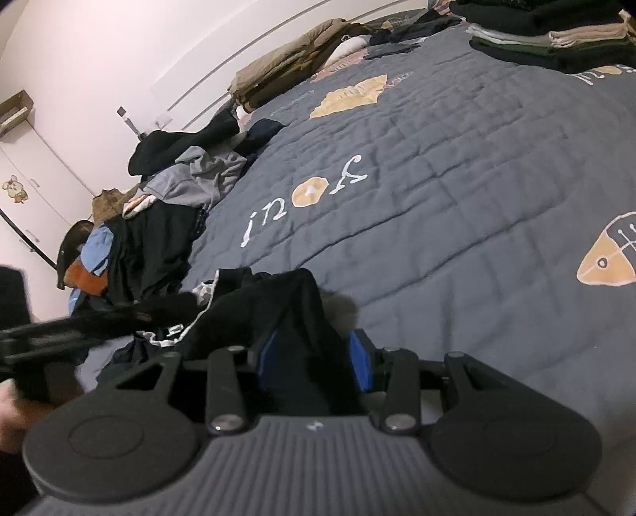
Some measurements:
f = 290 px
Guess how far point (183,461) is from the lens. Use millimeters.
42 mm

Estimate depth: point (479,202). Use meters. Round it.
0.23 m

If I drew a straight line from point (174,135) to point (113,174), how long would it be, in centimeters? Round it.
178 cm

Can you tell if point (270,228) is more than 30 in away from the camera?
no

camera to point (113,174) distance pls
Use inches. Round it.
74 in

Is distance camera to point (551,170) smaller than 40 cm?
yes

